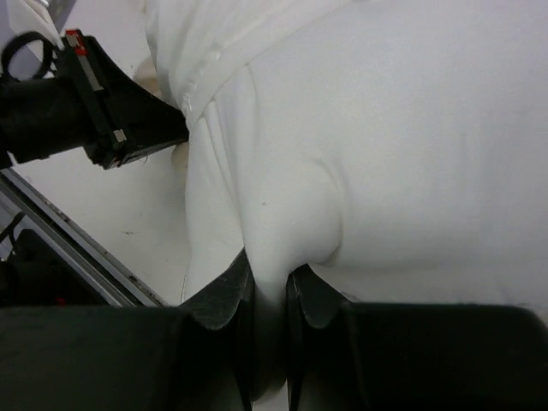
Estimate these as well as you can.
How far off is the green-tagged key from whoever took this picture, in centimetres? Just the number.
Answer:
No green-tagged key in this image
In this image, is pixel (317, 278) over 20cm away from the camera?
Answer:
No
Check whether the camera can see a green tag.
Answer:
No
Estimate, in the real 3D scene, the distance from pixel (107, 287) to pixel (57, 217). Answer in centimetres. Just the number.
Answer:
14.2
